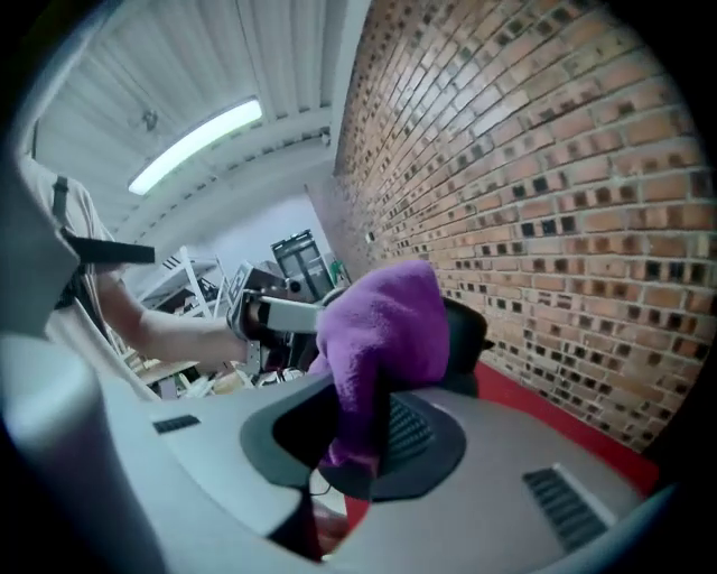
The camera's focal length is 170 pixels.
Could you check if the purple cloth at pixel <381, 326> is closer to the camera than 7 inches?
yep
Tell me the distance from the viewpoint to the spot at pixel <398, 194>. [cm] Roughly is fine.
103 centimeters
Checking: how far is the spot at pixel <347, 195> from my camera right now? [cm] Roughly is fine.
202 centimeters
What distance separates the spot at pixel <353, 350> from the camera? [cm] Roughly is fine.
9 centimeters
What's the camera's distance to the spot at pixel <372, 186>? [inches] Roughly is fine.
52 inches
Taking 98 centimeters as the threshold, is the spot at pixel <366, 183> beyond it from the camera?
yep
